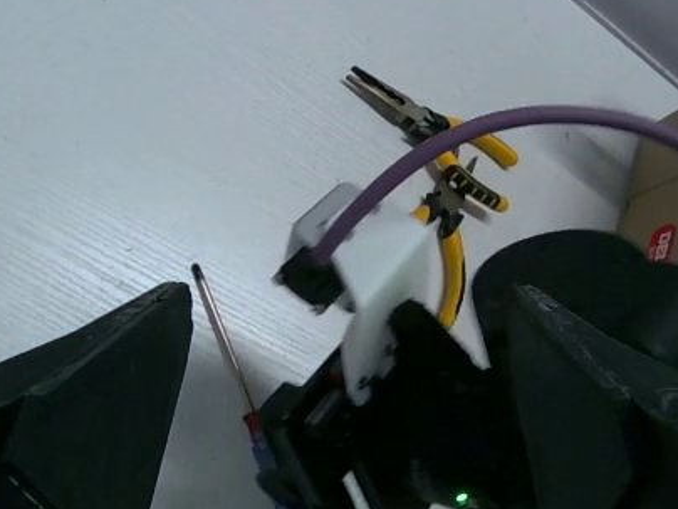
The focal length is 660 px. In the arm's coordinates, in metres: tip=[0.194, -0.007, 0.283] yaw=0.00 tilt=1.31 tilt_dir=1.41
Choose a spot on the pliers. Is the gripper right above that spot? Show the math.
Pliers: pixel (413, 118)
Going straight down, the gripper lands at: (114, 410)
Error right in the picture ≈ 0.190 m
Error up in the picture ≈ 0.234 m
Picture right, in the arm's axes = (cos(yaw), sin(yaw)) = (cos(0.00), sin(0.00)) = (1.000, 0.000)
Picture up, in the arm's axes = (-sin(yaw), cos(yaw)) = (0.000, 1.000)
Move = error right × picture right + error up × picture up = 0.190 × (1.000, 0.000) + 0.234 × (0.000, 1.000) = (0.190, 0.234) m
Goal = tip + move = (0.194, -0.007) + (0.190, 0.234) = (0.384, 0.227) m
Distance to move = √(0.190² + 0.234²) = 0.301 m
Lined up (within 0.02 m)? 0.301 ≥ 0.02, so no
